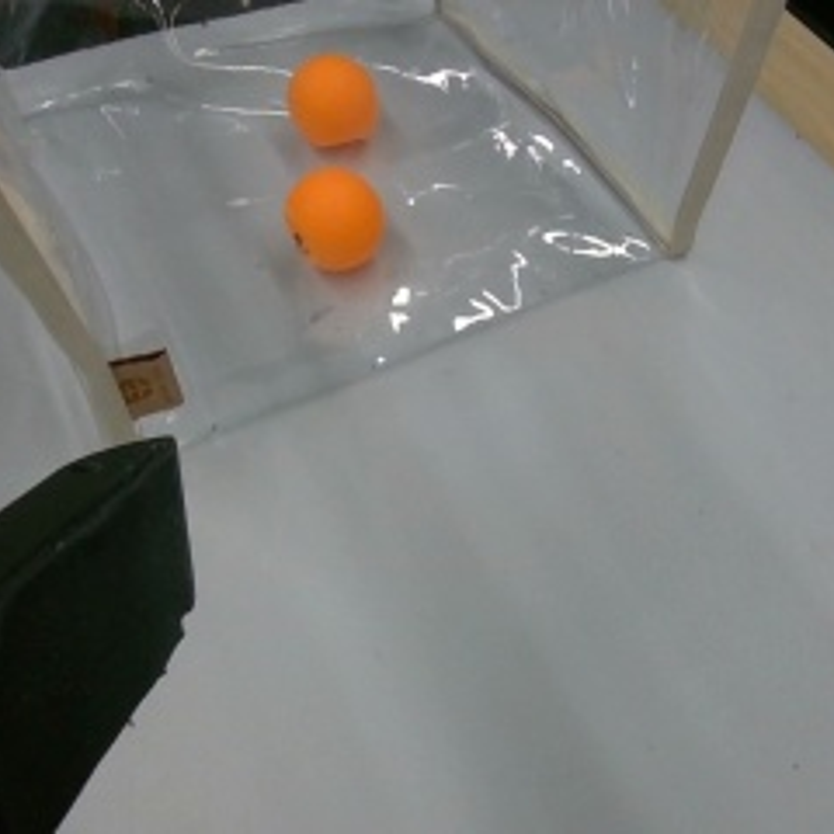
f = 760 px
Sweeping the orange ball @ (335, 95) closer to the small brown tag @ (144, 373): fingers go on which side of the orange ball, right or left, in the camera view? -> right
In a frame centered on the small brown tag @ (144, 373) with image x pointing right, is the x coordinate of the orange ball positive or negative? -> positive
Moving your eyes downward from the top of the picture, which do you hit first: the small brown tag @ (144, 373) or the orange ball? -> the orange ball
